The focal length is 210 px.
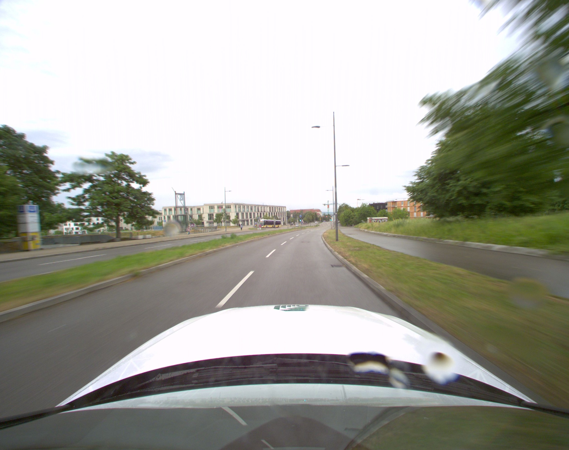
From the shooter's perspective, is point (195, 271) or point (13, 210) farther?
point (13, 210)

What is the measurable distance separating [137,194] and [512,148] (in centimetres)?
3195

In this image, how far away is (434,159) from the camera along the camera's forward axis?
2.67 meters

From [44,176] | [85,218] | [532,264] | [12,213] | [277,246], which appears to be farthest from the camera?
[44,176]

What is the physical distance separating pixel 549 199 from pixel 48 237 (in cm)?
4636

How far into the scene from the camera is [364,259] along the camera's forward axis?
8.13 meters

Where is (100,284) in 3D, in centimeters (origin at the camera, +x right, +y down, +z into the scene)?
(-458, 146, 519)

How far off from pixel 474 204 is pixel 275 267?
1327cm

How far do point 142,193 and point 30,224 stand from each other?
11.7 meters

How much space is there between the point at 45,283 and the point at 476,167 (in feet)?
28.6

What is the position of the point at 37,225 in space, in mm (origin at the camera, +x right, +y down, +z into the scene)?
(-21080, 194, 17910)

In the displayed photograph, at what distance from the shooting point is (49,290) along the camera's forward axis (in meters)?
4.65

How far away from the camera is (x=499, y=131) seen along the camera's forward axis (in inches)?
95.8

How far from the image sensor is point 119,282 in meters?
5.69

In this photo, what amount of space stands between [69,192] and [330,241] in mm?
28506

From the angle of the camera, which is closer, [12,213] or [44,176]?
[12,213]

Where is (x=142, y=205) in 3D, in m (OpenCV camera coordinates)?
(-20.53, -2.59, 29.93)

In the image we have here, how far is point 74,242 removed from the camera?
27.9m

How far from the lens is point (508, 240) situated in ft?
28.0

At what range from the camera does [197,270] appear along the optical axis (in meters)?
7.22

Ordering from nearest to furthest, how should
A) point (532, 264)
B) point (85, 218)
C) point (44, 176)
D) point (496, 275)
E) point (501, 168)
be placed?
1. point (501, 168)
2. point (496, 275)
3. point (532, 264)
4. point (85, 218)
5. point (44, 176)

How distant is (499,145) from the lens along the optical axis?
2.45 metres

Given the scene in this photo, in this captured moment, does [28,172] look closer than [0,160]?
No
